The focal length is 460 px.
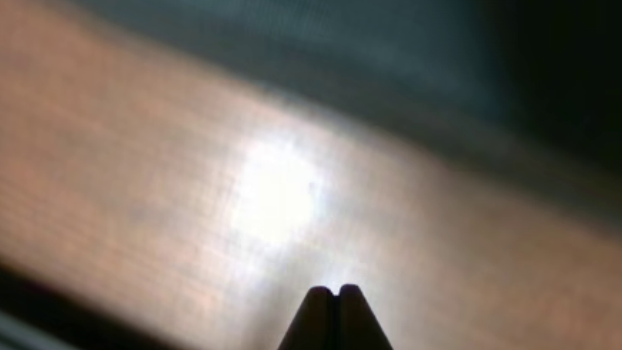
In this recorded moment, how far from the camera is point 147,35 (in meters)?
0.169

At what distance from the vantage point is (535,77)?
0.142m

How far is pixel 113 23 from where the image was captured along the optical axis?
6.74 inches

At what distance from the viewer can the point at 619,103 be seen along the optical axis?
0.138 meters

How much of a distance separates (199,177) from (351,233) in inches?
2.40

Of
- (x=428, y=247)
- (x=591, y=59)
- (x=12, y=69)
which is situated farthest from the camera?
(x=12, y=69)

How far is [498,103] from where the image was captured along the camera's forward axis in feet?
0.480

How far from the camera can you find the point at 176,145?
176 millimetres

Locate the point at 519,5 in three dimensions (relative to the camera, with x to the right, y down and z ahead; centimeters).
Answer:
(6.5, -5.3, 13.8)

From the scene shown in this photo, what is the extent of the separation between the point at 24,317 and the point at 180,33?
132mm

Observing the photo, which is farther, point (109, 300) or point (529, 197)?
point (109, 300)

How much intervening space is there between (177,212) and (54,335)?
71 millimetres

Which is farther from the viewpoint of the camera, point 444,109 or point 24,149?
point 24,149

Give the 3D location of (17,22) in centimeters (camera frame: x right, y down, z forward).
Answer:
(-11.4, -6.0, 18.0)

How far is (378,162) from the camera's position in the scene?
0.523ft

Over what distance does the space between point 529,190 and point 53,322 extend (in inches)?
7.59

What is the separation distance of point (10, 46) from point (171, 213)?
92 mm

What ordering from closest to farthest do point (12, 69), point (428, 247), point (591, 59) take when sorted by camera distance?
1. point (591, 59)
2. point (428, 247)
3. point (12, 69)

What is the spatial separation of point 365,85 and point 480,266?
74 mm

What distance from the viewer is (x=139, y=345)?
0.200 meters

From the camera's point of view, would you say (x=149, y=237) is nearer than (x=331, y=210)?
No

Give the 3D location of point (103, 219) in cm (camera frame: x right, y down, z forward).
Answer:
(-8.4, 1.8, 19.1)

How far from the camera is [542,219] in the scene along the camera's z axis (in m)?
0.151
